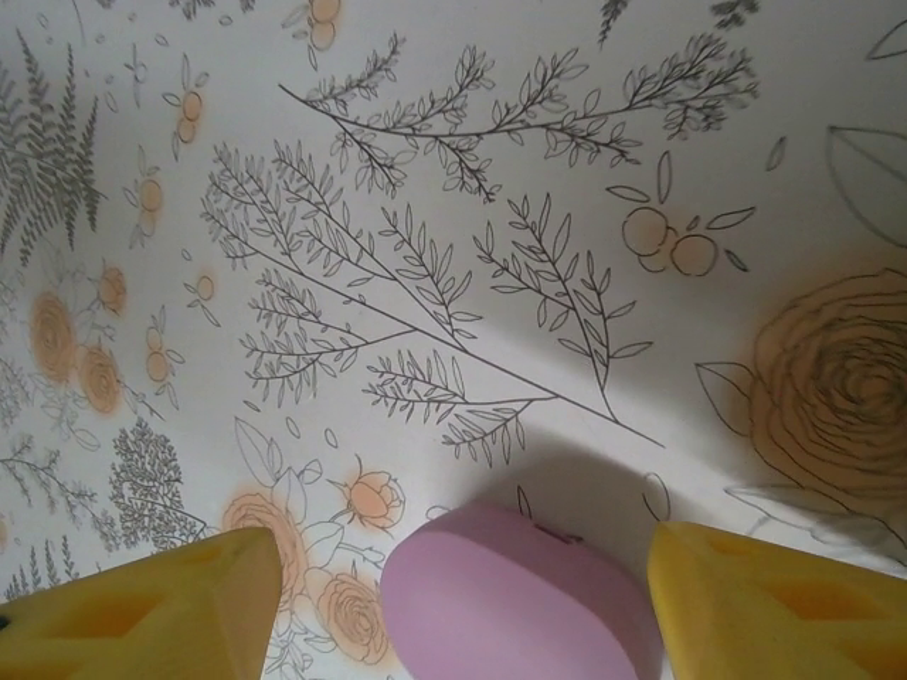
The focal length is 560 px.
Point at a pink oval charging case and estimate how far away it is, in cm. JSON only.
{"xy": [496, 595], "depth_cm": 11.0}
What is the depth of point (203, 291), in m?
0.184
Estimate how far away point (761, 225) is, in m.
0.100
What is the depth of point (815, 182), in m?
0.095
